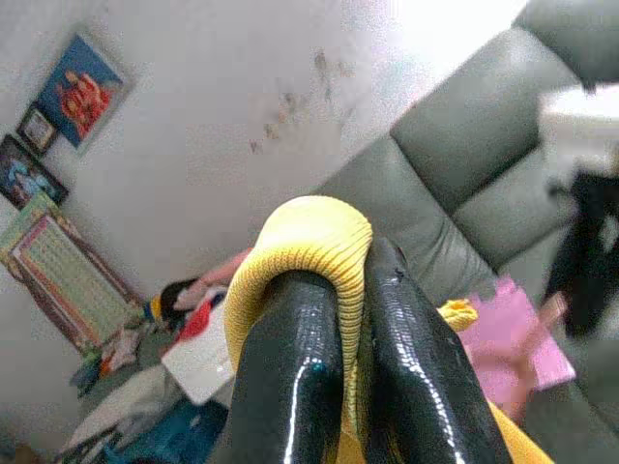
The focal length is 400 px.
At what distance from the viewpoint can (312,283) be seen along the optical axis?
0.228 feet

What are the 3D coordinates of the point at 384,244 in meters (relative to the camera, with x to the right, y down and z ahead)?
(0.016, 0.003, 0.087)

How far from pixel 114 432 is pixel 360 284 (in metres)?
1.07

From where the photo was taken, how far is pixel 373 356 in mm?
63

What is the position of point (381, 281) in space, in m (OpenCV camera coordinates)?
(0.013, 0.010, 0.072)

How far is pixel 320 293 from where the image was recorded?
68 millimetres

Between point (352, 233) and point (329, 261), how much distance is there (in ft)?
0.04

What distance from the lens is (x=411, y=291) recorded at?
6.9 centimetres

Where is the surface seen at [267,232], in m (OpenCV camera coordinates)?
(-0.009, 0.001, 0.083)

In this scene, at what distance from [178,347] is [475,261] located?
0.87m

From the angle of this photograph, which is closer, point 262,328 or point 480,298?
point 262,328

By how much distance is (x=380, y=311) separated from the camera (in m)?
0.07

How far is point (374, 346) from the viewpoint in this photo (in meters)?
0.06

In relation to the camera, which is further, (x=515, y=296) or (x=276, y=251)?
(x=515, y=296)

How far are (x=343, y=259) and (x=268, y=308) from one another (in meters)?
0.02

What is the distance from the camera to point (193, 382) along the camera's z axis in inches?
41.85

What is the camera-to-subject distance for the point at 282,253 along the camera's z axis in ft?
0.24

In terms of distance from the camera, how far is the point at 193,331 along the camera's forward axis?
1105 millimetres

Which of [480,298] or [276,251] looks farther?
[480,298]
